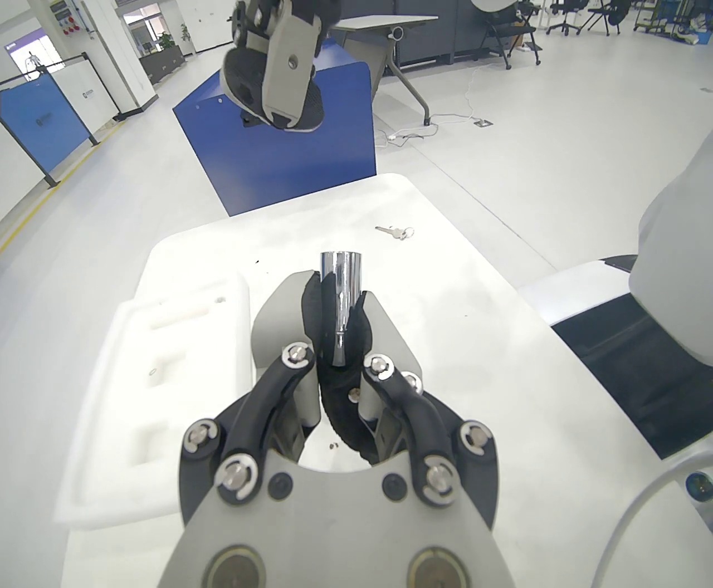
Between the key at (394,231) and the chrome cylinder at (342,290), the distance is sixteen inches.
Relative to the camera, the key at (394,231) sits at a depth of nineteen inches.
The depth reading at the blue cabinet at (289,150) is twenty-three inches.
